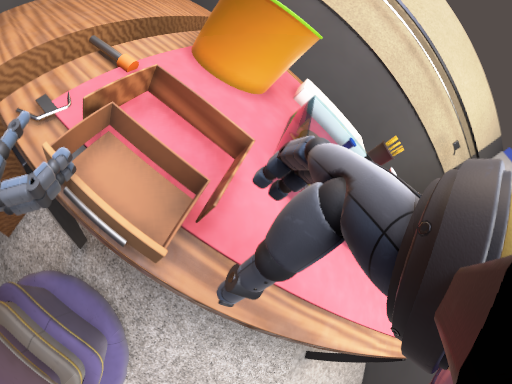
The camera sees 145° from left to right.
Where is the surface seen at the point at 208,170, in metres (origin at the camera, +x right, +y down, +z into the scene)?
(-0.082, -0.037, 0.340)

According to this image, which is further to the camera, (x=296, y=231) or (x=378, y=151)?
(x=378, y=151)

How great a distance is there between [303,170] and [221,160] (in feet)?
0.812

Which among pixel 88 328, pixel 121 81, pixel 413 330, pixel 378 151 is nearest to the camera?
pixel 413 330

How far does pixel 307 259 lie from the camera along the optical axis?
76 mm

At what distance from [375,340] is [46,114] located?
37.00 inches

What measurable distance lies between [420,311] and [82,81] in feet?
1.633

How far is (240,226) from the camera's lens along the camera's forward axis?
1.078 feet

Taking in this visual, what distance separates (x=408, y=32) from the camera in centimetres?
87.6

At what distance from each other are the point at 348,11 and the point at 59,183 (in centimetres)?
180.2

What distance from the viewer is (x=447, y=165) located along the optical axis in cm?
143.7

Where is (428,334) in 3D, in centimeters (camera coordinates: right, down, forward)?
(3.5, 2.9, 2.3)

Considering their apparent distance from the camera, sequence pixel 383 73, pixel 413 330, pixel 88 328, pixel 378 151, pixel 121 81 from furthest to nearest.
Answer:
pixel 383 73
pixel 378 151
pixel 88 328
pixel 121 81
pixel 413 330

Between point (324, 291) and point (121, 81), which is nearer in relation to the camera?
point (121, 81)

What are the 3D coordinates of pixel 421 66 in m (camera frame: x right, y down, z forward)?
(1.336, -1.013, 1.010)

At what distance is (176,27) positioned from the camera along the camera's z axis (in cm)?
75.0

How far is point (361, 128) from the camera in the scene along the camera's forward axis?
5.348 ft

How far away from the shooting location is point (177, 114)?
0.352m

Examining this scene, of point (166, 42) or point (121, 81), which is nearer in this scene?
point (121, 81)

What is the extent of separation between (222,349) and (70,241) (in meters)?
0.921

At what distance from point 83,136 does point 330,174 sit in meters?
0.283

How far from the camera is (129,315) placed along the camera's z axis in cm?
66.1

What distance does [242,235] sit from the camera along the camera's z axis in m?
0.323
